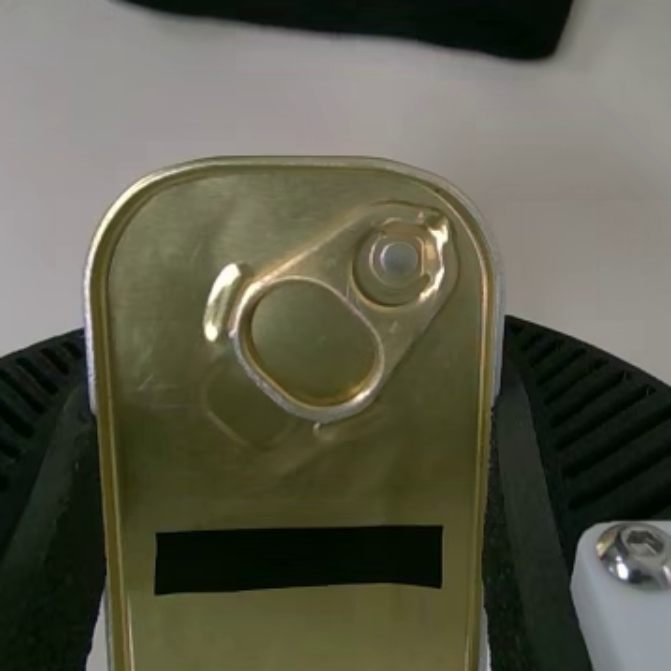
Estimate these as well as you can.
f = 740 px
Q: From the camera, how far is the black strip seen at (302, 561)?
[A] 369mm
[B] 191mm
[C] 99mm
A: C
